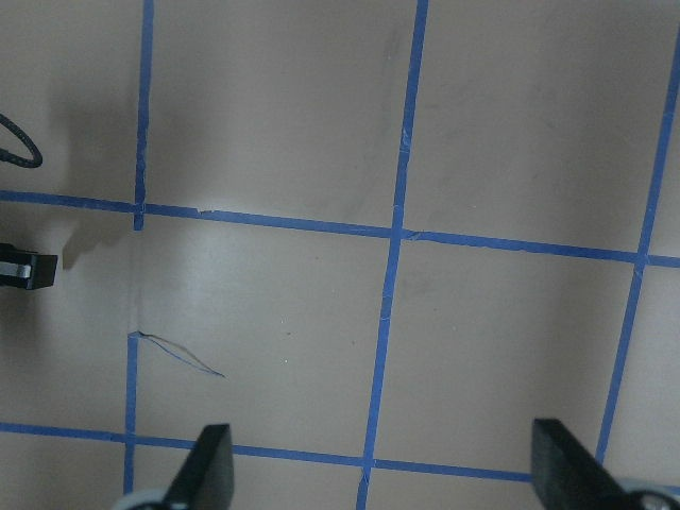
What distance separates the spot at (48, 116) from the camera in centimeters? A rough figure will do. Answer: 45 cm
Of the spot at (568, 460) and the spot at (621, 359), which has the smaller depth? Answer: the spot at (568, 460)
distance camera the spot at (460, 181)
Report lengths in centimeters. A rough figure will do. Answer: 46 cm
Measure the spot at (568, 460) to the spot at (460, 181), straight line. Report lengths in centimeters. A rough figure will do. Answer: 37 cm
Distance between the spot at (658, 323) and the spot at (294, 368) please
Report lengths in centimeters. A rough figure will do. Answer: 36 cm
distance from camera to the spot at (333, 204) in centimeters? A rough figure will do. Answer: 47 cm
